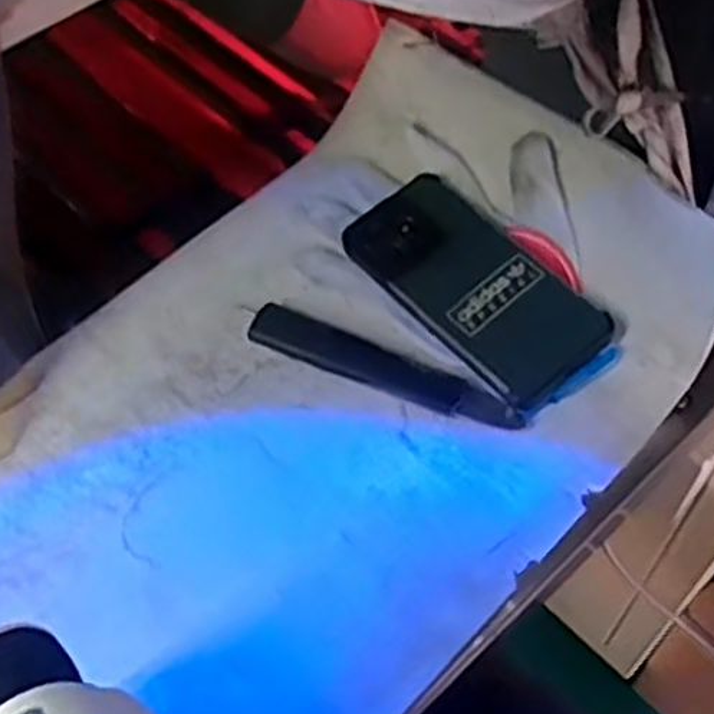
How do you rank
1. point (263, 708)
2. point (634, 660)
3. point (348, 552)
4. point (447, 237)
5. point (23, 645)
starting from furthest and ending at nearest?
point (634, 660)
point (447, 237)
point (348, 552)
point (263, 708)
point (23, 645)

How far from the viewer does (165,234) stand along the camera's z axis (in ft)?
2.37

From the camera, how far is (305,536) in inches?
19.97

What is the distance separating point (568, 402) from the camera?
0.54 m

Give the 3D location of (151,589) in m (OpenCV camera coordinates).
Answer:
(-0.107, 0.121, 0.494)

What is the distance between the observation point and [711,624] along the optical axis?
93.8 cm

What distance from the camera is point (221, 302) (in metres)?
0.58

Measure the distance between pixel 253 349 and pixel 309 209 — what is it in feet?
0.37

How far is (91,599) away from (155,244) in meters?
0.32

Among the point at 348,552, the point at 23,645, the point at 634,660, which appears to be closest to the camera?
the point at 23,645

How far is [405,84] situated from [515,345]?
20.7 cm

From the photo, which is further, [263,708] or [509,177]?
[509,177]

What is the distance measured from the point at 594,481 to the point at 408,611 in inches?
5.01

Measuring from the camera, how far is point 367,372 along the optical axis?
0.55m

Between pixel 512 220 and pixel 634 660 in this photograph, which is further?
pixel 634 660

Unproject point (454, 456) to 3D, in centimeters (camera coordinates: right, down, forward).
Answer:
(5.5, 5.5, 52.4)

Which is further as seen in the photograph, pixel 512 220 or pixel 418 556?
pixel 512 220

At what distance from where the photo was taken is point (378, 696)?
0.45m

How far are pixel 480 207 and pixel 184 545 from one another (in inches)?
10.86

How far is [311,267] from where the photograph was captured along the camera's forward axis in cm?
59.4

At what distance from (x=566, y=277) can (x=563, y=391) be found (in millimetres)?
75

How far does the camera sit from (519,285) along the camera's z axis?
1.833 ft

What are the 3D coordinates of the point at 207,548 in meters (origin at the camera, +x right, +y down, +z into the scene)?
(-0.080, 0.102, 0.506)
